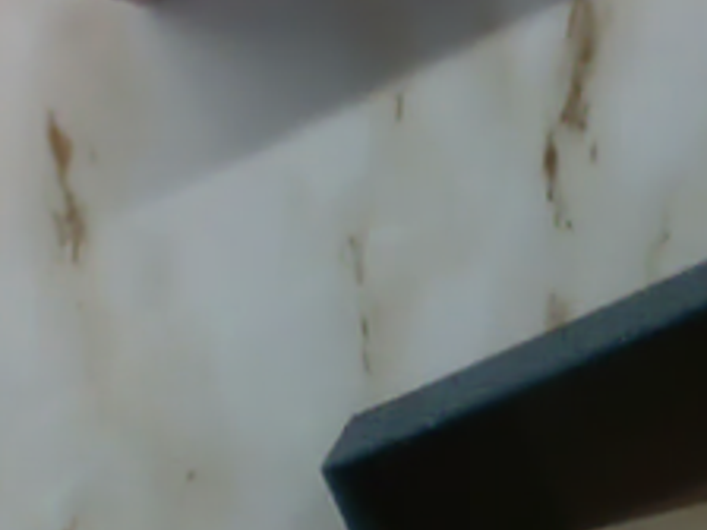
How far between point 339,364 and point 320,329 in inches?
0.47

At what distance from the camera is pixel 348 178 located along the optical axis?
1.379 ft

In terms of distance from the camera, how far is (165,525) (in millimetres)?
435

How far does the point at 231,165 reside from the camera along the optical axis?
423 mm

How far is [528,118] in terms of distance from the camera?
1.357 feet

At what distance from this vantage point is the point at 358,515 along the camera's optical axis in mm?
365

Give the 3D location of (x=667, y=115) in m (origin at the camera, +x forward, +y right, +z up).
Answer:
(0.409, 0.091, 0.043)

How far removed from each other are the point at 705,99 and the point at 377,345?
120 mm

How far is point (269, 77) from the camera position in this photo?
420mm

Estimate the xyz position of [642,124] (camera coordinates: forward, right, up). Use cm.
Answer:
(41.0, 8.4, 4.1)

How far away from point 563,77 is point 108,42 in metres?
0.133

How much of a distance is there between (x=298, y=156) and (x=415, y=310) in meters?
0.057

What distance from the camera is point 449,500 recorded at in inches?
16.64

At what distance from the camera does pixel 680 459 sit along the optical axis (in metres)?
0.414

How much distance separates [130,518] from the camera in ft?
1.431

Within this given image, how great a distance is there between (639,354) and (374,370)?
79 millimetres

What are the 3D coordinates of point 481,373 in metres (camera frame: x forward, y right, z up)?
(0.393, 0.035, -0.030)

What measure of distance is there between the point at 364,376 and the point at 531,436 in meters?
0.053
